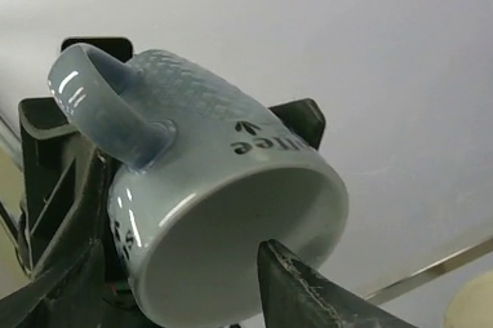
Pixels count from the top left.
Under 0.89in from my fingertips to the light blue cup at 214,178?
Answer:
No
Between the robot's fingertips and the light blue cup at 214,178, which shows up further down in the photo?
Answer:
The robot's fingertips
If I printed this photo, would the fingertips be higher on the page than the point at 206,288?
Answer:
Yes
